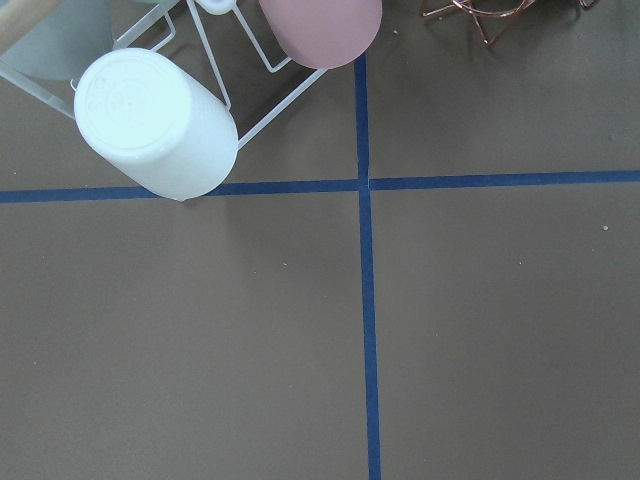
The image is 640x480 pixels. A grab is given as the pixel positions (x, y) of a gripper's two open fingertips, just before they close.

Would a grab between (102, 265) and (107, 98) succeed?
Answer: No

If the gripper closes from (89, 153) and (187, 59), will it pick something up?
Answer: Yes

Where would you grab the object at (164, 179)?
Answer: [[114, 187], [211, 69]]

